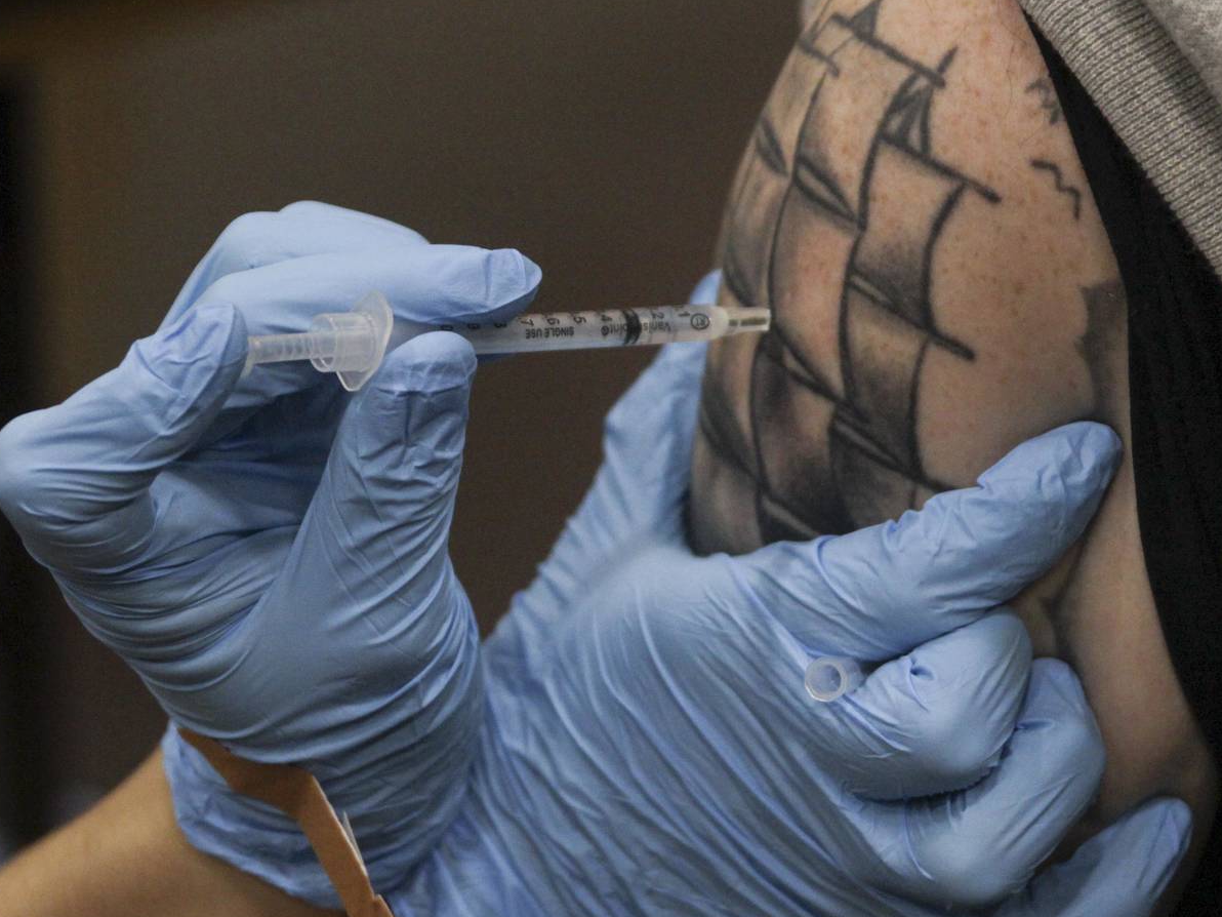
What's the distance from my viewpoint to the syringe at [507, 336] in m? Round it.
0.69 metres
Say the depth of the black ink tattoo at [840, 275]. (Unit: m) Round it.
0.69 metres
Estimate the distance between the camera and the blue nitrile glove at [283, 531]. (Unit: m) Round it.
0.70 metres
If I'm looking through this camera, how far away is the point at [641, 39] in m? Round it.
1.64 metres
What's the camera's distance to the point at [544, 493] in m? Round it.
1.28 metres
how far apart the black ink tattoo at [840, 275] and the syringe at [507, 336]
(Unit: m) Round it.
0.08 metres
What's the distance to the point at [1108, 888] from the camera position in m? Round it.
0.69 metres
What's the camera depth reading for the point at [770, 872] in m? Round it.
0.71 metres
